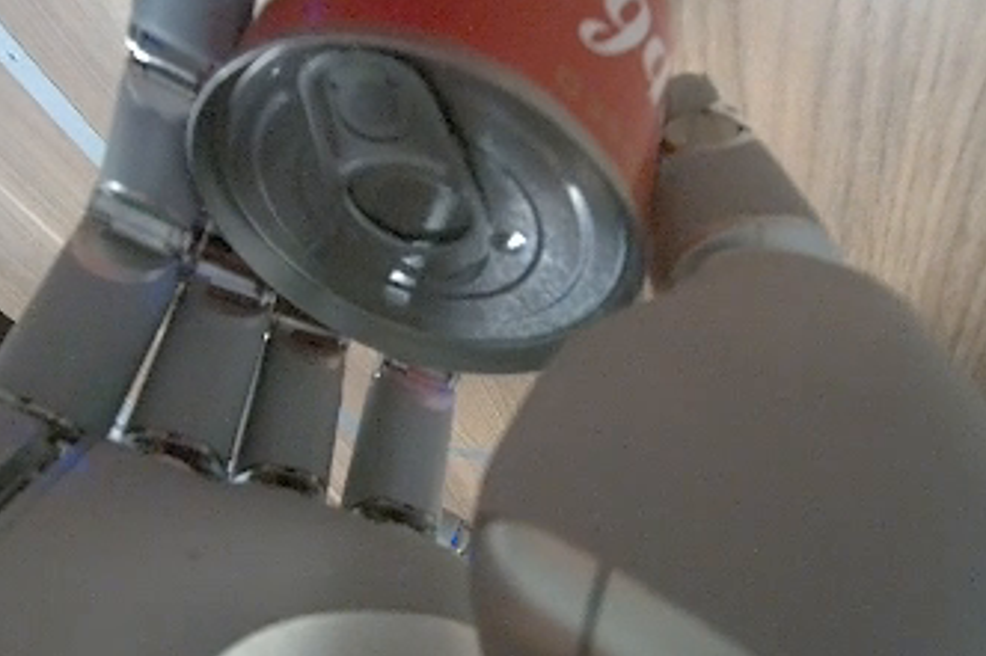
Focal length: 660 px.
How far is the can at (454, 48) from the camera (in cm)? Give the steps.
Physical size ≈ 5.2 cm
Edge pixels: (257, 20), (663, 78)
Apparent size = √((663 − 257)² + (78 − 20)²) = 410 px
Distance = focal length × physical size ÷ apparent size = 660 × 5.2 ÷ 410 = 8.4 cm
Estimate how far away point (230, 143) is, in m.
0.092
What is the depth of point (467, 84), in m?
0.075
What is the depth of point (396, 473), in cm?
12.2
